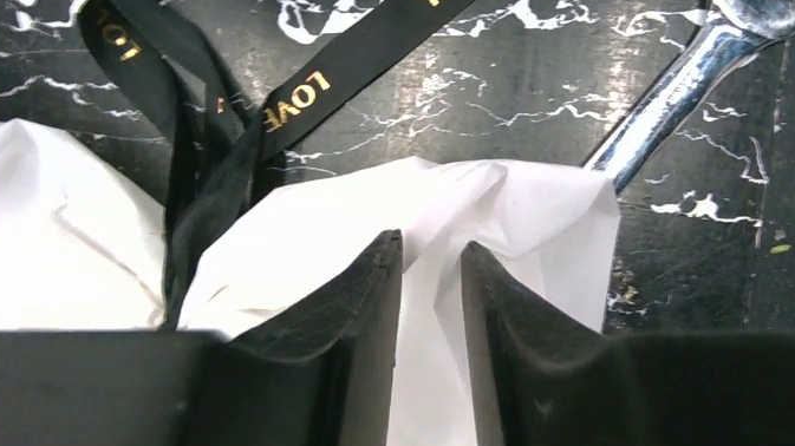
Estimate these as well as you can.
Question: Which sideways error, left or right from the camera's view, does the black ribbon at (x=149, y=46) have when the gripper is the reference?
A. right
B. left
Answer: B.

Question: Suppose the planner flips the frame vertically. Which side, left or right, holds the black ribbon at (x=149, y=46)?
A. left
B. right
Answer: A.

